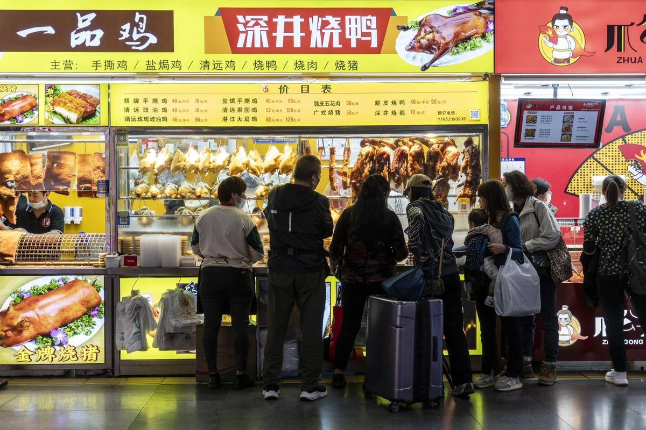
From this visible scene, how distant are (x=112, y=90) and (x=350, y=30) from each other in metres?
2.37

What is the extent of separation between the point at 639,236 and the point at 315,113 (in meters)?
3.12

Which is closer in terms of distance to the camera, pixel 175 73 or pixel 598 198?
pixel 175 73

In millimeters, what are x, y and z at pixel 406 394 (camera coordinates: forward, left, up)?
(4598, -628, -1351)

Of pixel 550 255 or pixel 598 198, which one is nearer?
pixel 550 255

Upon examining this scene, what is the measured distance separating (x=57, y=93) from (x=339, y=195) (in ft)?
9.61

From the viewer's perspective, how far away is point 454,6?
5883 mm

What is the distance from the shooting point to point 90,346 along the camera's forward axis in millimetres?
5727

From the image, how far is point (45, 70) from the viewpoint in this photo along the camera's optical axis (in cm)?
575

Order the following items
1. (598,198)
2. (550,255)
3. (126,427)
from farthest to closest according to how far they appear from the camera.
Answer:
(598,198), (550,255), (126,427)

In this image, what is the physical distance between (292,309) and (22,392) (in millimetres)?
2459

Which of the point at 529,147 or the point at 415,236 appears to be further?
the point at 529,147

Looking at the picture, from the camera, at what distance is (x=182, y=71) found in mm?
5793

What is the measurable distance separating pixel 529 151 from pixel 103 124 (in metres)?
5.78

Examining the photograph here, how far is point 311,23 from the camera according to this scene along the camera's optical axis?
587 cm

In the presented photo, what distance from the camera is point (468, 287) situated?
5.23 m

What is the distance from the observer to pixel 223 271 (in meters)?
5.13

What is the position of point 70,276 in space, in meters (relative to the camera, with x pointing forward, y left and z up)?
(5.73, 2.36, -0.58)

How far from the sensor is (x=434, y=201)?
4.84 meters

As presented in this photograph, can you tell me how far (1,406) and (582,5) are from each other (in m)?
6.28

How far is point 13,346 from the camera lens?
5.69 m

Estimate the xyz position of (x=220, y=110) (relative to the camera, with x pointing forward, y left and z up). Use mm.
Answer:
(6004, 1000, 1026)

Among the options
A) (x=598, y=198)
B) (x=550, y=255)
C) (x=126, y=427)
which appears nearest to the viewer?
(x=126, y=427)
